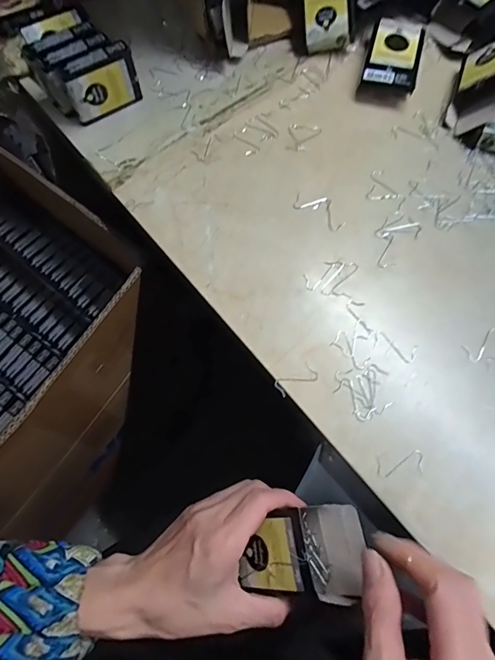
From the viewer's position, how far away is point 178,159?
42.5 centimetres

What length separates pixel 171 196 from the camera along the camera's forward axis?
41.0 cm

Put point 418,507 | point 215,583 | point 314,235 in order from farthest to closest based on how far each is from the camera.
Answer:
point 314,235 > point 418,507 > point 215,583

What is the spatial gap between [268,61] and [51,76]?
231 mm

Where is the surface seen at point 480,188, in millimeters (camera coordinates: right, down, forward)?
(223, -135, 401)

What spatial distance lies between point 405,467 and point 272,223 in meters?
0.239

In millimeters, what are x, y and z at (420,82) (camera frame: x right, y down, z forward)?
(186, -266, 451)

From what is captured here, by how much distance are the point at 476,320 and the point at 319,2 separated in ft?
1.237

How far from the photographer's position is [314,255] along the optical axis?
1.247 feet

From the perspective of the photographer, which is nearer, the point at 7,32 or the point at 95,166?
the point at 95,166

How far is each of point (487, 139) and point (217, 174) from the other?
0.864 feet

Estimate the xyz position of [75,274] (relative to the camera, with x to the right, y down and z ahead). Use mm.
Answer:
(-236, -76, 576)

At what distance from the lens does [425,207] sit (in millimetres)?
394

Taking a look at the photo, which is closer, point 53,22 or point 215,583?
point 215,583

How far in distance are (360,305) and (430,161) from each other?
175 mm

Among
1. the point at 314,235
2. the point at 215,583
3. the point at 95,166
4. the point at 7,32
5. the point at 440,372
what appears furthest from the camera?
the point at 7,32

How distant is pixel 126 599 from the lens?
0.277 m

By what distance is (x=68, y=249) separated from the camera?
580 mm

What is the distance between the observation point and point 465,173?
40.7 cm

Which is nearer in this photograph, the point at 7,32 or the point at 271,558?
the point at 271,558

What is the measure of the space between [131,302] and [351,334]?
22.8cm

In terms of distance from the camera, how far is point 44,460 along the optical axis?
46.4cm

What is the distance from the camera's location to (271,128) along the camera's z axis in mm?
436
